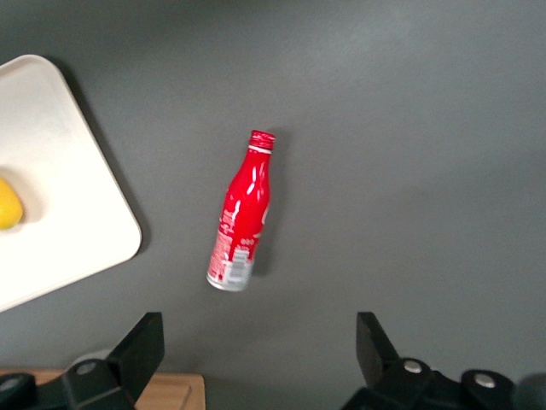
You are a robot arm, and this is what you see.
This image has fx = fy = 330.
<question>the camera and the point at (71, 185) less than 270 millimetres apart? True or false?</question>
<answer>false</answer>
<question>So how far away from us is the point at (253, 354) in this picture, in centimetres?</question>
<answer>45.4 centimetres</answer>
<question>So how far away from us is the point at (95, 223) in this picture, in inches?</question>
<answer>16.7 inches</answer>
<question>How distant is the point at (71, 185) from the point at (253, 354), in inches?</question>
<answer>12.9 inches</answer>
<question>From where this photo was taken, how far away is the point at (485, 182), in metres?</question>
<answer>0.401 metres</answer>
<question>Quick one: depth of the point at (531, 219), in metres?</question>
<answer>0.408 metres</answer>
